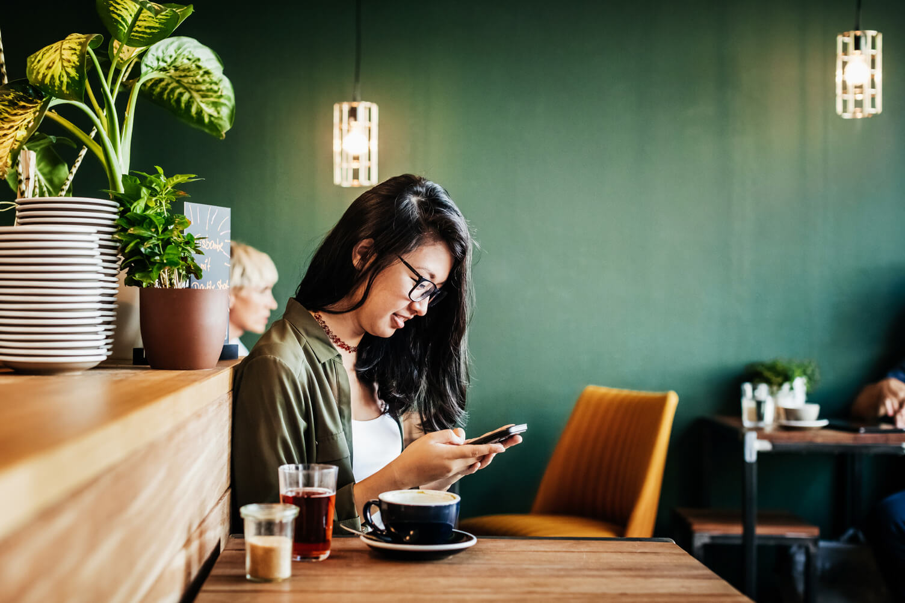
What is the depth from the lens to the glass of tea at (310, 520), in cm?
108.1
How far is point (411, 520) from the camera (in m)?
1.123
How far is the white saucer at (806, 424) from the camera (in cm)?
322.1
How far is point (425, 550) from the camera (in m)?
1.099
